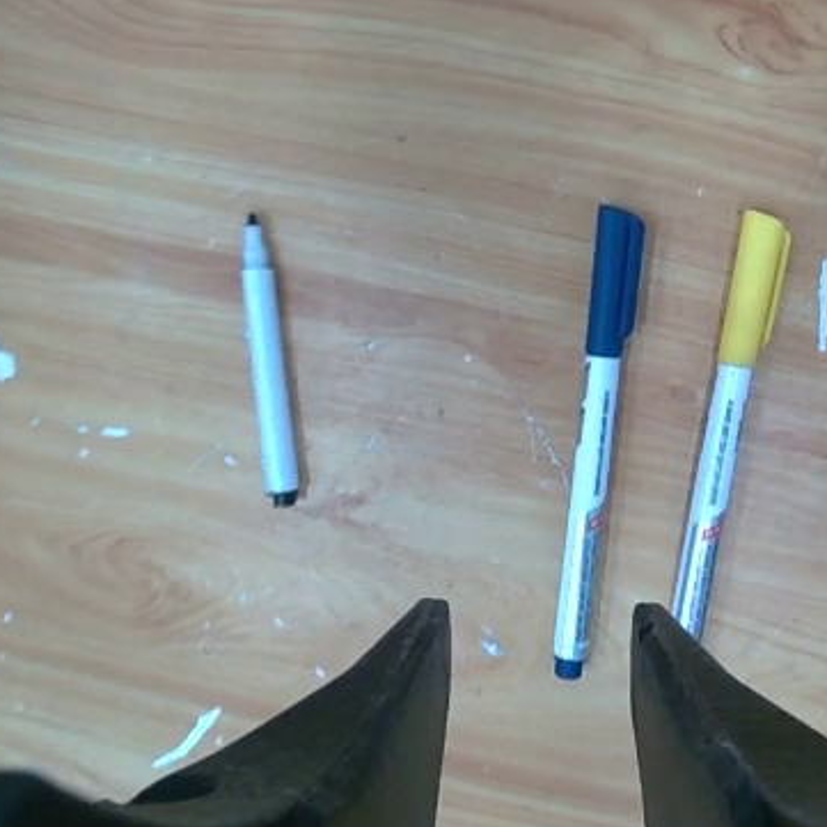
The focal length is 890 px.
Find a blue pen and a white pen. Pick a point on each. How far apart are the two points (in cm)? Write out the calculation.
Blue pen: pixel (617, 232), depth ≈ 24.4 cm
White pen: pixel (262, 301), depth ≈ 25.9 cm
Gap in the image plane ≈ 10.4 cm
Depth gap = 25.9 - 24.4 = 1.5 cm
Straight-line distance = sqrt(gap in the image plane^2 + depth gap^2) = sqrt(10.4^2 + 1.5^2) = 10.5 cm
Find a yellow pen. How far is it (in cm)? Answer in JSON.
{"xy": [761, 266], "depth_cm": 24.3}
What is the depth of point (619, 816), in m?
0.296
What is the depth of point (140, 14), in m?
0.251
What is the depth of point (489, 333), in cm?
26.4
